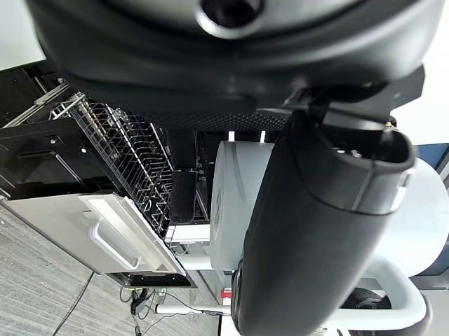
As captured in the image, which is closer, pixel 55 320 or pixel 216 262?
pixel 216 262

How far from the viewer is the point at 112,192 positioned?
0.372 m

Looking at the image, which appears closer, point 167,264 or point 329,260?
point 329,260

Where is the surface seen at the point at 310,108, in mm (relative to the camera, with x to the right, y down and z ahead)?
(21, -19, 61)

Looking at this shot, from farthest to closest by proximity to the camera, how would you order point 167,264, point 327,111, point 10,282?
1. point 10,282
2. point 167,264
3. point 327,111

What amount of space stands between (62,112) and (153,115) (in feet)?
1.643

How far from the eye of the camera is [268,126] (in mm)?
82

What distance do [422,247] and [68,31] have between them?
0.175 meters

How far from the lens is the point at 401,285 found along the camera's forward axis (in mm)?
116

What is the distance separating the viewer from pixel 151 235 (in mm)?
452

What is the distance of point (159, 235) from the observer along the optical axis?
474 mm

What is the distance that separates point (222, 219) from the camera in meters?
0.112

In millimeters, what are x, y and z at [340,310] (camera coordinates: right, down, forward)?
(50, 64, 101)

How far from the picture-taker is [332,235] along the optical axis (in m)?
0.063

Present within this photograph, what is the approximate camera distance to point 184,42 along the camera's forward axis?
4.6 centimetres

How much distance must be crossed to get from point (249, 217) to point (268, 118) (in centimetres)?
5.0

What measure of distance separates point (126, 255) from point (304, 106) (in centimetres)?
56.9
